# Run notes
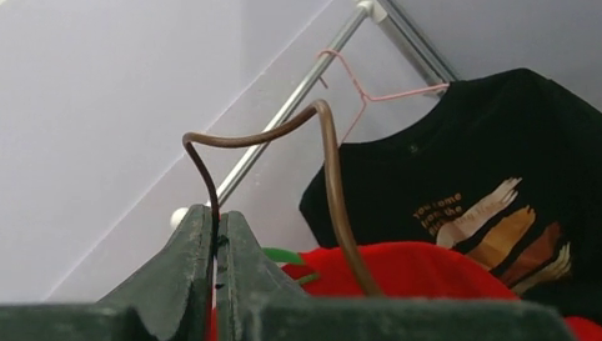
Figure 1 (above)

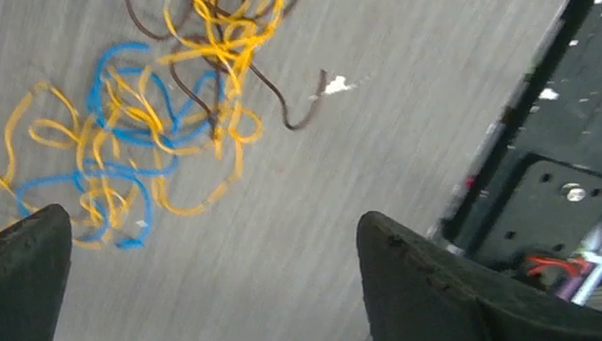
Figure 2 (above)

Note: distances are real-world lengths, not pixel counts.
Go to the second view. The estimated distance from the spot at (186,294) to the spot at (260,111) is 0.115 metres.
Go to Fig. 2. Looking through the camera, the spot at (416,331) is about 0.112 metres away.
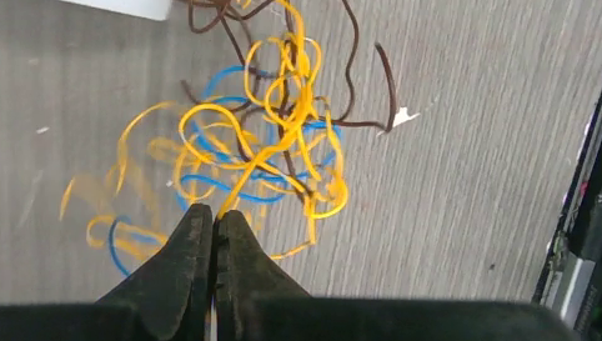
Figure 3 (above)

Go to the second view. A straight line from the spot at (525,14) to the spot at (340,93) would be 0.103 metres long.
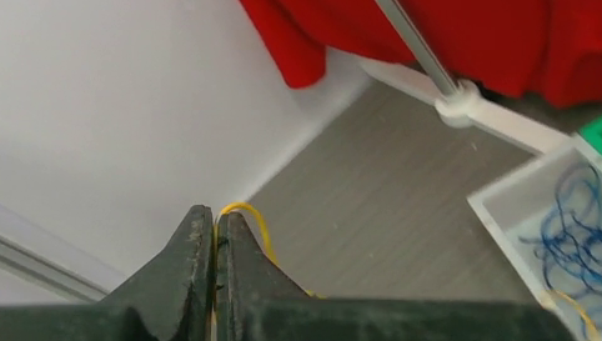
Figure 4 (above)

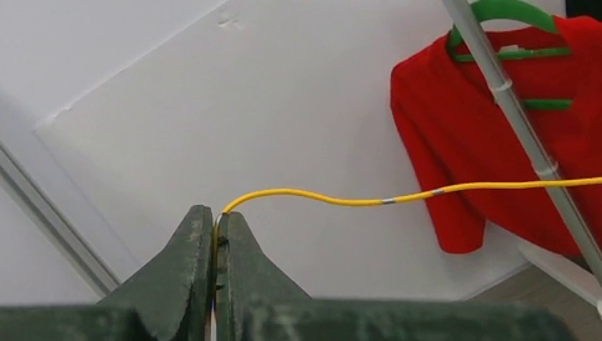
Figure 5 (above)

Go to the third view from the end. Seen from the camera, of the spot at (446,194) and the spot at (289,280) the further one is the spot at (446,194).
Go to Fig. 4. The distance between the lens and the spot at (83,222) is 0.758 metres.
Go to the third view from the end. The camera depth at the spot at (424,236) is 0.316 metres.
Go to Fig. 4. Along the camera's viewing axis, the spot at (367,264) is 0.696 metres out.
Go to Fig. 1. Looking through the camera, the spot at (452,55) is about 1.110 metres away.
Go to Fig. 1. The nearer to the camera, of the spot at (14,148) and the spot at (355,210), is the spot at (14,148).
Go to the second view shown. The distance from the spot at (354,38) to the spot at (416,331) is 0.182 metres.
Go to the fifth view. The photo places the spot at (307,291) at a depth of 0.861 metres.
